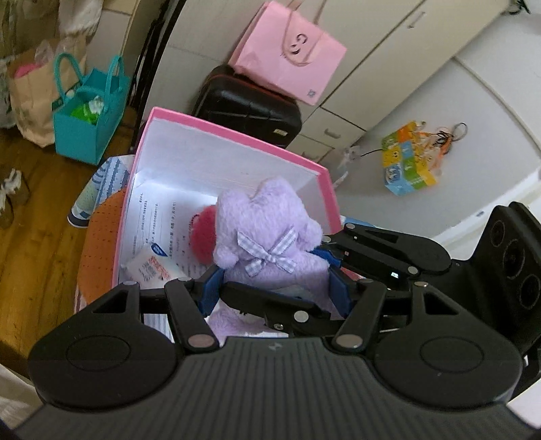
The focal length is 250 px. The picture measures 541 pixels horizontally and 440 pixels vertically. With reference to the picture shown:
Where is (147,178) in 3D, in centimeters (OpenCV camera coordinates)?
(-14.4, -3.5, 26.2)

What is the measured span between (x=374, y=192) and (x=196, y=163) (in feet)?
3.449

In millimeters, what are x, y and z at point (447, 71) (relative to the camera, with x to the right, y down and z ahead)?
(833, -659, 861)

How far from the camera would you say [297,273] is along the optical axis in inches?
5.29

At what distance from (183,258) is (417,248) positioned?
22.4 centimetres

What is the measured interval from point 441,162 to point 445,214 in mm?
214

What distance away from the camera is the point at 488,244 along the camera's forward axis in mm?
121

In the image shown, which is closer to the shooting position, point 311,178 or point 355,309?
point 355,309

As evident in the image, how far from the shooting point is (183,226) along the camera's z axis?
27.4 cm

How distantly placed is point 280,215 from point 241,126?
728 mm

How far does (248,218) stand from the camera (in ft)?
0.444

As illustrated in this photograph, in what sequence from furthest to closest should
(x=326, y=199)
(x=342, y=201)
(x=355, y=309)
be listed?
(x=342, y=201) → (x=326, y=199) → (x=355, y=309)

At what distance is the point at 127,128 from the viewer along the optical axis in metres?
0.900

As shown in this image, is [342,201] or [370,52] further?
[342,201]

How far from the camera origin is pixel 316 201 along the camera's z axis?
0.972 feet

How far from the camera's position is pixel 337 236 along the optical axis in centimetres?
17.4

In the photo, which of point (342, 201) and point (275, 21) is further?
point (342, 201)

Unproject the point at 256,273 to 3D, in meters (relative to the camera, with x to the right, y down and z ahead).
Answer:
(-0.009, 0.035, 0.134)

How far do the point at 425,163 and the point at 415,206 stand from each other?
0.197 metres

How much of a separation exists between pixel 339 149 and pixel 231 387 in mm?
1335

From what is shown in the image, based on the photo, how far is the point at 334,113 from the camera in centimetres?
110.1

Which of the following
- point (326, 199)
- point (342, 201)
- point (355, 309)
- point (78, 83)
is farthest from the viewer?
point (342, 201)

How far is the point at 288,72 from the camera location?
735 mm
